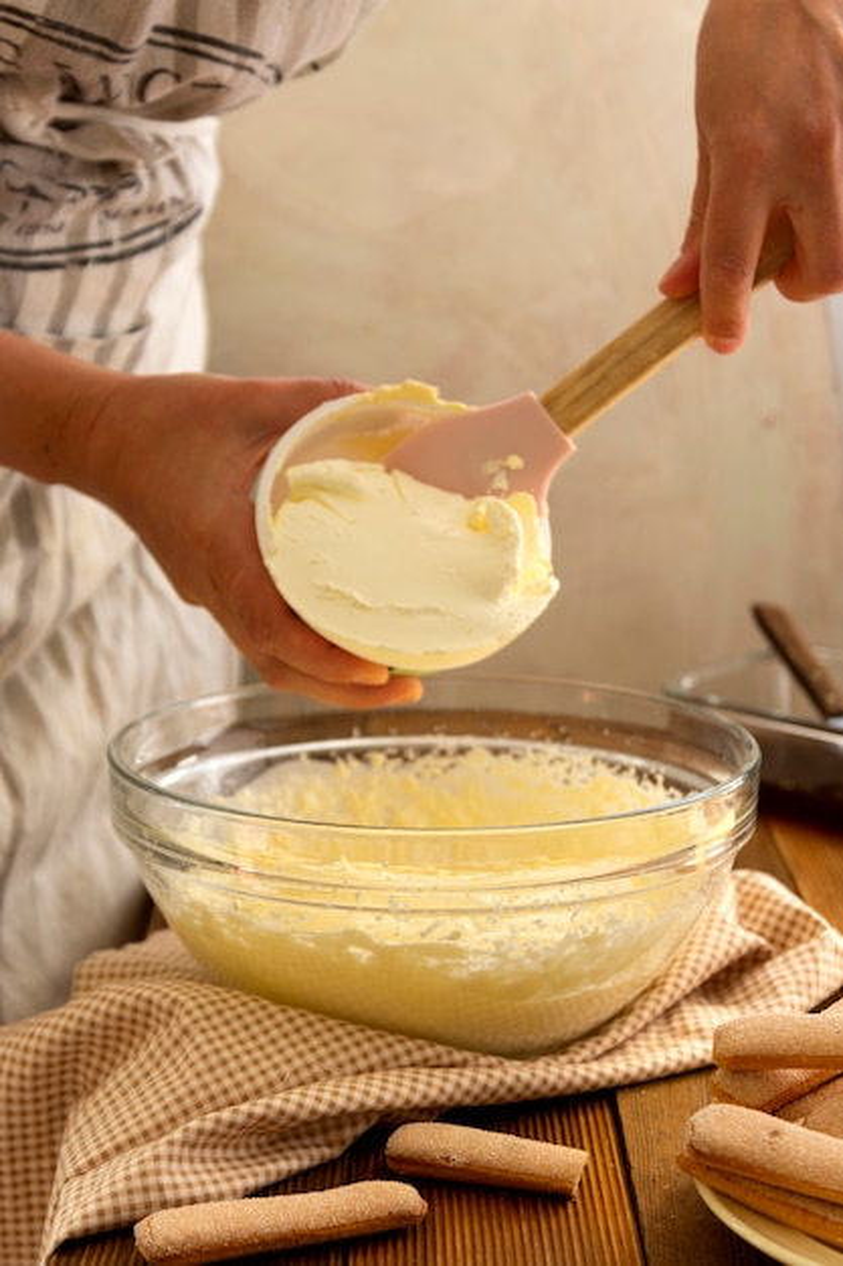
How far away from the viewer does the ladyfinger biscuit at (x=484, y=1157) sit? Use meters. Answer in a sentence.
The ladyfinger biscuit at (x=484, y=1157) sits 0.756 meters from the camera.
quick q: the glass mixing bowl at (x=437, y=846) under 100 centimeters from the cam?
yes
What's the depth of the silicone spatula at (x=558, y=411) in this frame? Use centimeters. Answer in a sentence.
The silicone spatula at (x=558, y=411) appears at a camera distance of 86.1 centimeters.
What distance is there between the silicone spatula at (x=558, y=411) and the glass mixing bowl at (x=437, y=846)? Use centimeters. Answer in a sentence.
Measured in 3D, the distance from the silicone spatula at (x=558, y=411) to the glass mixing bowl at (x=437, y=846) is 15.9 centimeters.
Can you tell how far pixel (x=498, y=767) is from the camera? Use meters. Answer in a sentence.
In this image, the depth of pixel (x=498, y=767) is roughly 0.973 meters.
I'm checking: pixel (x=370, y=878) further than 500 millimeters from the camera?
yes
